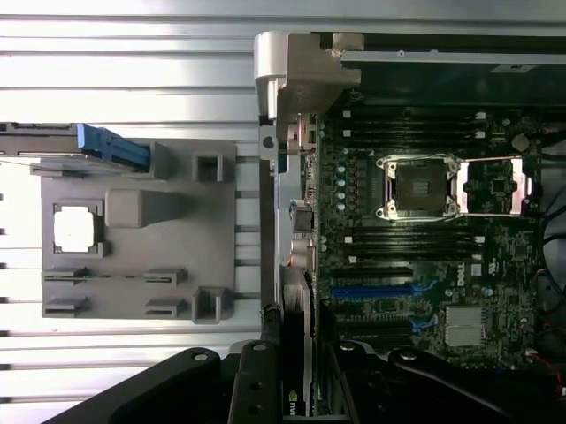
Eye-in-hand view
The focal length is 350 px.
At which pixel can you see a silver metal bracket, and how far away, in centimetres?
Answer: x=297, y=75, 11 cm
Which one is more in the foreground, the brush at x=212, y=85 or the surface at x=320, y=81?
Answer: No brush in view, so I can't say.
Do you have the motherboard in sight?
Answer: yes
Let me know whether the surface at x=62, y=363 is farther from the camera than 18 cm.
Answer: yes
